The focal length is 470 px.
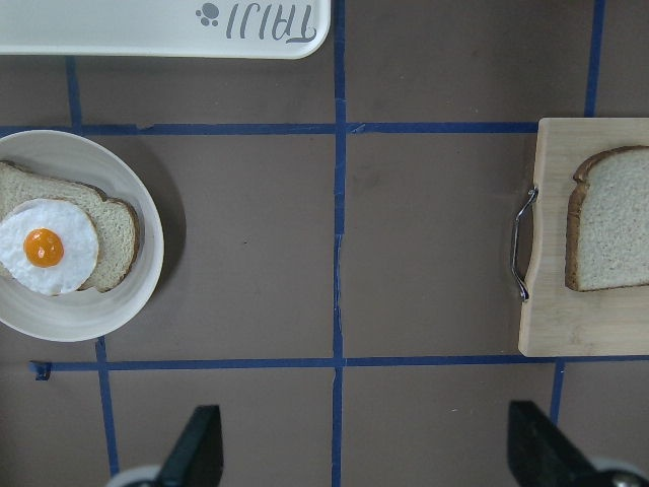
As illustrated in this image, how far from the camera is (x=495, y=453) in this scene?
0.52 metres

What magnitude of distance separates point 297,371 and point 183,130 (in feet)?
0.87

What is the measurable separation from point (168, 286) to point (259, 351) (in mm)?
112

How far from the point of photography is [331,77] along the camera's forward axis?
0.43 meters

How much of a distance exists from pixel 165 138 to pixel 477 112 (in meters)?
0.29

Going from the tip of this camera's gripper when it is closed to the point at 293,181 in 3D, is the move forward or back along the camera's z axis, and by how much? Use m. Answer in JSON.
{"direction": "forward", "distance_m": 0.291}

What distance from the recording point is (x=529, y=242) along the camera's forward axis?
0.47 metres

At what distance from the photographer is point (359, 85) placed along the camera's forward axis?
435 millimetres

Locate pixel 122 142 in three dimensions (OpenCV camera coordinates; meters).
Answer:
(-0.191, -0.094, 0.440)

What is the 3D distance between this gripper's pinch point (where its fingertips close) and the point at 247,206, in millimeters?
322

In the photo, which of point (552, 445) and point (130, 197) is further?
point (130, 197)

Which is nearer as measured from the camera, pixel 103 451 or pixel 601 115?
pixel 601 115

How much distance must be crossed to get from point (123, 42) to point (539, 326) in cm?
47.9

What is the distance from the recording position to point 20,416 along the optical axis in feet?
1.63

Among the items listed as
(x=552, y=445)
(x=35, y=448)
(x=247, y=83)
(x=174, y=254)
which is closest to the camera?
(x=552, y=445)

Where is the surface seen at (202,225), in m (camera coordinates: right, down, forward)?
(-0.121, -0.017, 0.459)

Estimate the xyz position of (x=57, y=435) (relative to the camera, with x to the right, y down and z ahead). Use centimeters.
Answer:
(-28.8, 20.5, 50.1)

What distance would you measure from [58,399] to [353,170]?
388 millimetres

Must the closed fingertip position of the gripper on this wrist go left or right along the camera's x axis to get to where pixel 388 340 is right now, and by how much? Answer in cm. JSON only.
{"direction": "right", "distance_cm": 5.3}

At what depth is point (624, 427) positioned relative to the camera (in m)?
0.52

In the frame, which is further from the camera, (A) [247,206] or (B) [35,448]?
(B) [35,448]

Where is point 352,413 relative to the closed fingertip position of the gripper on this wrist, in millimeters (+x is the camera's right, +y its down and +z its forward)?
(16, 124, 344)

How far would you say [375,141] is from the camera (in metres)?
0.45

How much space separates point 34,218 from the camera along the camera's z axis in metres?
0.43

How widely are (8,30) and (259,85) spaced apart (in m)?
0.23

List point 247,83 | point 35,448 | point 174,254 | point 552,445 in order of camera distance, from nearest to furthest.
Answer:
1. point 552,445
2. point 247,83
3. point 174,254
4. point 35,448

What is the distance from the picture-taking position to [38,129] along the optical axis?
438 millimetres
